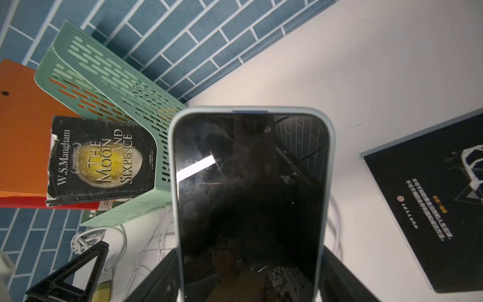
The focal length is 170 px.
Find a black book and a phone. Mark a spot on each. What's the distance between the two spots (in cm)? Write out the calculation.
Black book: at (103, 154), depth ≈ 34.0 cm
Phone: at (220, 167), depth ≈ 7.9 cm
Gap in the image plane ≈ 27.2 cm
Depth gap = 34.0 − 7.9 = 26.1 cm
Total distance = √(gap in the image plane² + depth gap²) = √(27.2² + 26.1²) = 37.7 cm
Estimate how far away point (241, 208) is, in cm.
8.3
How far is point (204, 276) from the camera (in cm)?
8.3
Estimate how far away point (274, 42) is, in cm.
44.3
